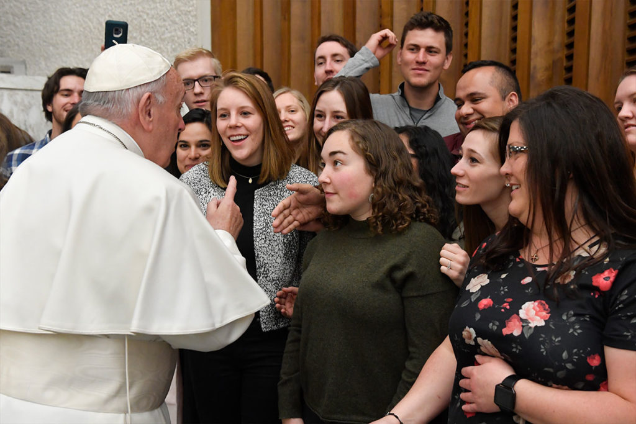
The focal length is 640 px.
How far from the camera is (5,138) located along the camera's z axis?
136 inches

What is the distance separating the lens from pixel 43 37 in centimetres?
502

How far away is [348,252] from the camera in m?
2.12

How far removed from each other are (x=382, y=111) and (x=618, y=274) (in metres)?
2.15

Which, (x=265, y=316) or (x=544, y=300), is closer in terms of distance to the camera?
(x=544, y=300)

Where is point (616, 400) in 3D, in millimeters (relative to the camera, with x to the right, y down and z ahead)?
(627, 396, 1340)

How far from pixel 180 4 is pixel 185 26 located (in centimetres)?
17

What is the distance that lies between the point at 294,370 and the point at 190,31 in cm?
320

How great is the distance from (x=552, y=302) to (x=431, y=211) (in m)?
0.75

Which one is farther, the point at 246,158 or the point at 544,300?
the point at 246,158

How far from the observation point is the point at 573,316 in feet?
4.64

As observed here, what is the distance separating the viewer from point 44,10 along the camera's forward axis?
4992mm

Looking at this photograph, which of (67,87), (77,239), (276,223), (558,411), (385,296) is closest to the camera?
(558,411)

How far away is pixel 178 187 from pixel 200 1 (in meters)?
3.30

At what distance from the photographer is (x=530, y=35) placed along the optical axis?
3.92m

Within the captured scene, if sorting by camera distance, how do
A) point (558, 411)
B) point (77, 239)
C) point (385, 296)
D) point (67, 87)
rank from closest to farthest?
point (558, 411) → point (77, 239) → point (385, 296) → point (67, 87)

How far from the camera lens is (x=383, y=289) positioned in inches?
78.9

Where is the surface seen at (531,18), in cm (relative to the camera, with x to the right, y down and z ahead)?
(131, -119, 391)

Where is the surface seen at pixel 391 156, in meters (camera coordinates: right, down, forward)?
(0.25, -0.19, 2.18)

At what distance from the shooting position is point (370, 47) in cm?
346

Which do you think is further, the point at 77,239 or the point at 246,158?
the point at 246,158

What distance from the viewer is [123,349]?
68.4 inches

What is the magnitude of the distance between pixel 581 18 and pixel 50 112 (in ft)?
10.5
